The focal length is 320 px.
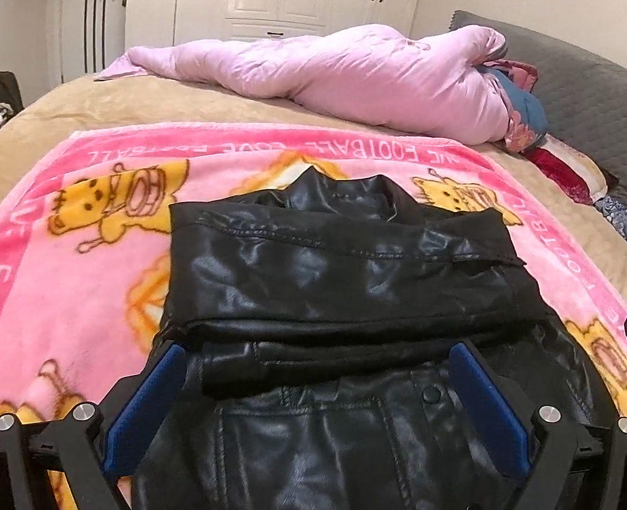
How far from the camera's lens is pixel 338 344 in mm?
259

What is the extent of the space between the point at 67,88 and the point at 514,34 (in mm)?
2224

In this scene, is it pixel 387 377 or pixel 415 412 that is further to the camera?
pixel 387 377

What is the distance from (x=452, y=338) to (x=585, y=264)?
44.5cm

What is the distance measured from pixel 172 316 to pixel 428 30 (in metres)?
2.873

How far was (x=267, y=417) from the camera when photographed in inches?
8.50

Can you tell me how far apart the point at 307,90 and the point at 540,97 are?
118.9 cm

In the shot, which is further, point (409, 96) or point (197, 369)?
point (409, 96)

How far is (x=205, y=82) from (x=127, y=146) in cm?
64.6

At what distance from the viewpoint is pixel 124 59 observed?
1132 mm

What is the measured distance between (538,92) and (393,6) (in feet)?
5.560

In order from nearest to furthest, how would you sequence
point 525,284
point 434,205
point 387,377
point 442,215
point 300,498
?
point 300,498
point 387,377
point 525,284
point 442,215
point 434,205

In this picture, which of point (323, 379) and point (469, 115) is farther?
point (469, 115)

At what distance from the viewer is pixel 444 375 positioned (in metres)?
0.262

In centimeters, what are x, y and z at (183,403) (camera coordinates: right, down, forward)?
(-9.6, 10.9, 20.7)

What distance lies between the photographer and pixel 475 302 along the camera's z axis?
0.996 feet

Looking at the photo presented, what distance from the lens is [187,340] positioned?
0.779ft

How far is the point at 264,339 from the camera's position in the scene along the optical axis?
0.798 feet

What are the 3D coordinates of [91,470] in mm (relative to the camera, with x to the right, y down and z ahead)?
(-48, 46, 45)

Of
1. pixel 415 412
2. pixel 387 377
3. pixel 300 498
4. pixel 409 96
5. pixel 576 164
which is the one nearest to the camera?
pixel 300 498

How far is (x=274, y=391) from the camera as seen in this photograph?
9.35 inches

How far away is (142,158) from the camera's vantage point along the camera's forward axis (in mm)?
471

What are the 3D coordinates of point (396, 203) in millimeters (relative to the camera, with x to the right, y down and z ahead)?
(114, -71, 429)
